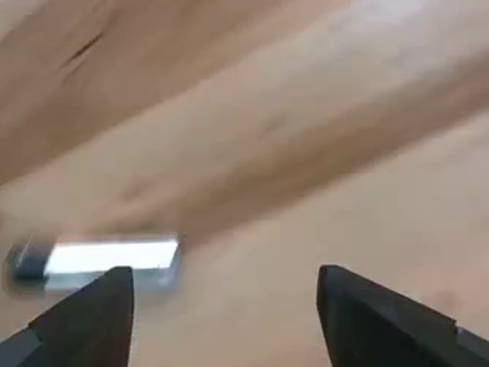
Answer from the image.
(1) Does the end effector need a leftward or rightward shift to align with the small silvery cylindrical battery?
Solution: left
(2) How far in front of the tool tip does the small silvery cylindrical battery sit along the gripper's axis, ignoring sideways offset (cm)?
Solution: 3.6
